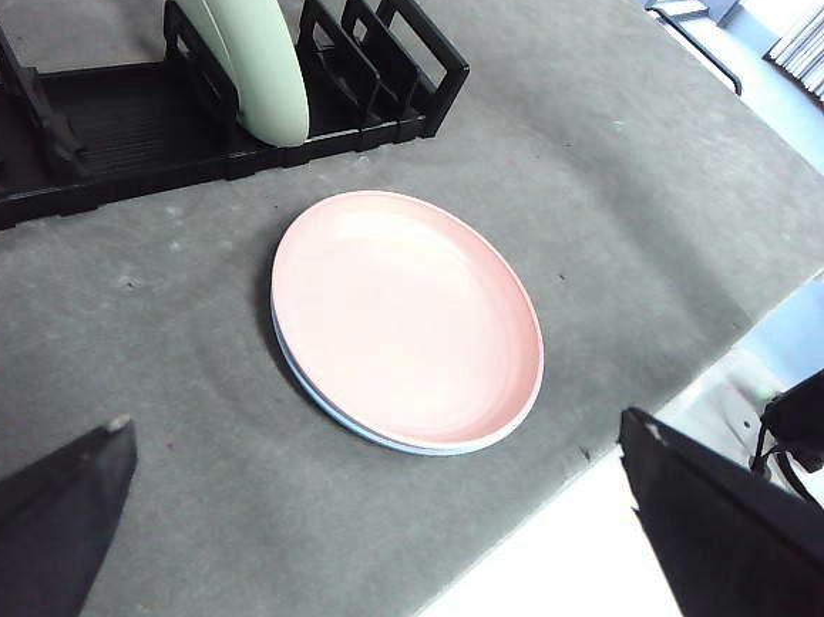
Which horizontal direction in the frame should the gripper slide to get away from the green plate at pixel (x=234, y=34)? right
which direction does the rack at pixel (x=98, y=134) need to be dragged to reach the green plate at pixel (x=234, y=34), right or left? right
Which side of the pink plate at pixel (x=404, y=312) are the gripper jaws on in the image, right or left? left
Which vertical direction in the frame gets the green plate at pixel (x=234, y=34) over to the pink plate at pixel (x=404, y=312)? down
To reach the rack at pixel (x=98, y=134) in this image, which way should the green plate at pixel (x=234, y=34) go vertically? down
